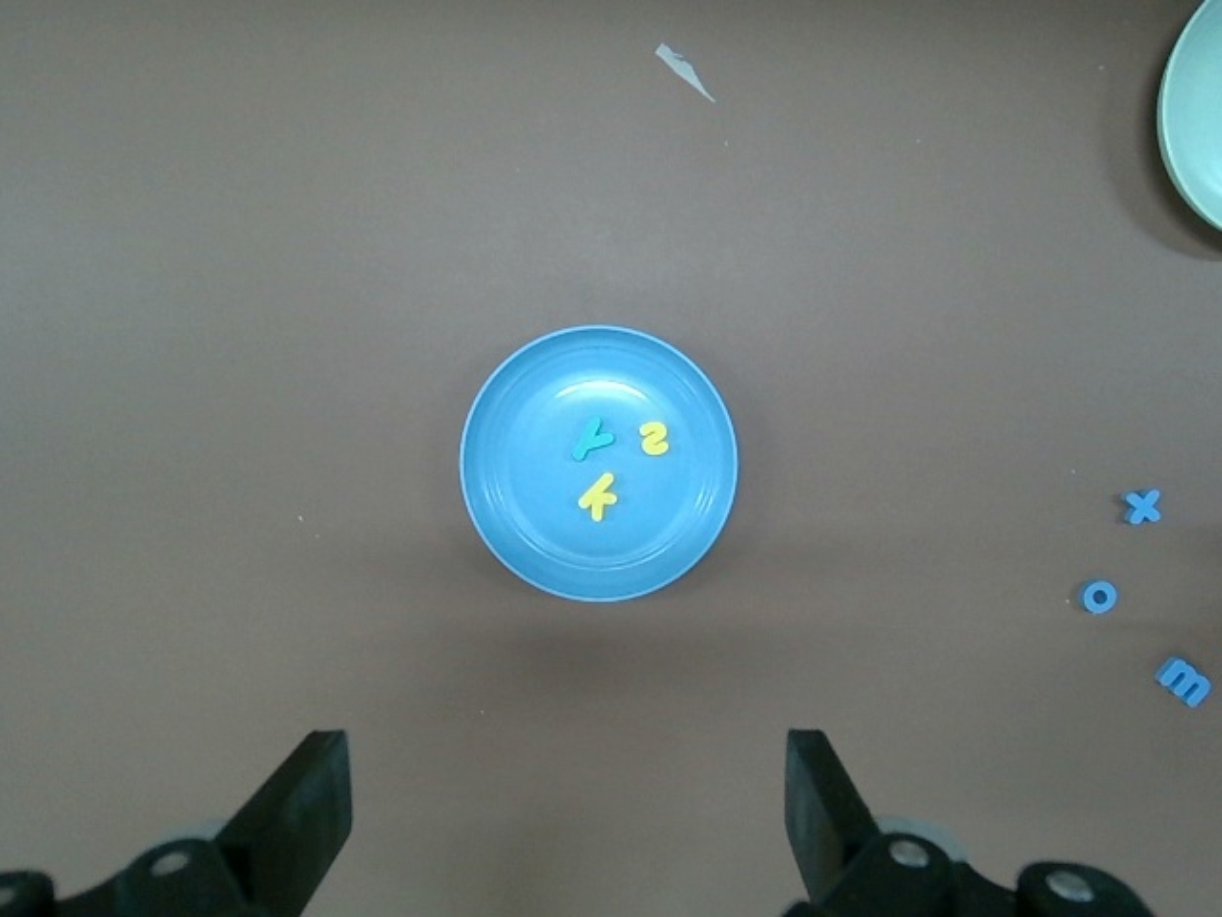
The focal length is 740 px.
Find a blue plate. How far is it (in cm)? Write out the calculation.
Pixel: (600, 453)
Edges: (461, 464), (736, 464)
Apparent size = 736 - 461 = 275 px
Actual size ~ 19.5 cm
Distance from the camera = focal length * actual size / apparent size = 740 * 19.5 / 275 = 52.5 cm
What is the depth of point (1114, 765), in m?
0.573
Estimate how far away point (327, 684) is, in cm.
56.9
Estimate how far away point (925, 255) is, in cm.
53.3
